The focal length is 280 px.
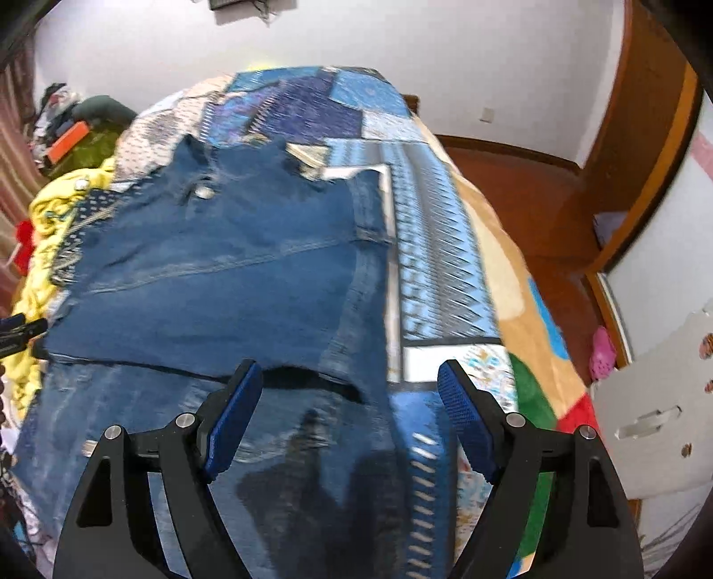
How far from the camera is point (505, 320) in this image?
21.1cm

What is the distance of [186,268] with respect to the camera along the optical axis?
9.18 inches

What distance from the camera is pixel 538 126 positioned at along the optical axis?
1181 mm

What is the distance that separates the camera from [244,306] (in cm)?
19.8

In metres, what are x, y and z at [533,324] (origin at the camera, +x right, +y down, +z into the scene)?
(0.176, 0.028, 0.219)

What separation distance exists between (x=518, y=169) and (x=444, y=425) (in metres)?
1.731

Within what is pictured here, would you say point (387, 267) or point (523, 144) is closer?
point (387, 267)

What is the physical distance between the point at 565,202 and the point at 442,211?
4.916 ft

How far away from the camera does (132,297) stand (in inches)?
8.26

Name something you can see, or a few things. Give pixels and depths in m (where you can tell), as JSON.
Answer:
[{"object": "white panel", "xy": [659, 414]}, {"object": "jacket", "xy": [214, 276], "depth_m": 0.223}]

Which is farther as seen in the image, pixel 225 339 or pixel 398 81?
pixel 398 81

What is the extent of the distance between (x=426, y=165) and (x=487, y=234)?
15.0 cm

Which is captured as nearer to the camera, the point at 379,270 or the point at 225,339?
the point at 225,339

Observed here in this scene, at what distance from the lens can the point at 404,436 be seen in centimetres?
15.5

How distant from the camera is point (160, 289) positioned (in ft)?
0.714

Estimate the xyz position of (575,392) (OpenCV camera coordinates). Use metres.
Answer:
(0.221, 0.095, 0.186)

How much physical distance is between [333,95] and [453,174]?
1.222 feet

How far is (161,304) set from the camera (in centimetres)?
20.8
